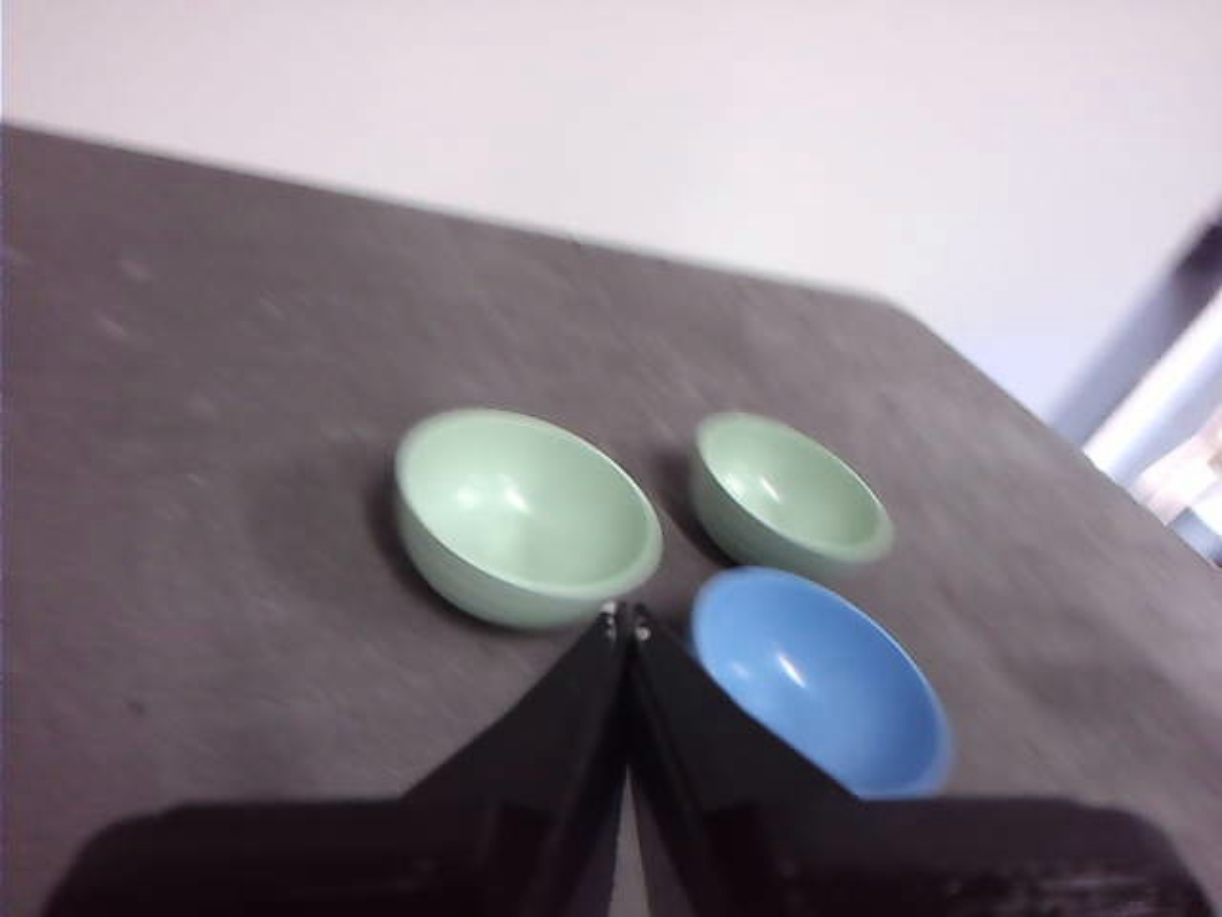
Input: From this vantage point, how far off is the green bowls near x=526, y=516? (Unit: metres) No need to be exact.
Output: around 0.49m
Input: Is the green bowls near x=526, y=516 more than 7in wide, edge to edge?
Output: no
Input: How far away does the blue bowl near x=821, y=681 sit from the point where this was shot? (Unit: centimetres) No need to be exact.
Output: around 48cm
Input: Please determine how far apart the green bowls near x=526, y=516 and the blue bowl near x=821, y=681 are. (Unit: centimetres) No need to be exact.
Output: around 19cm
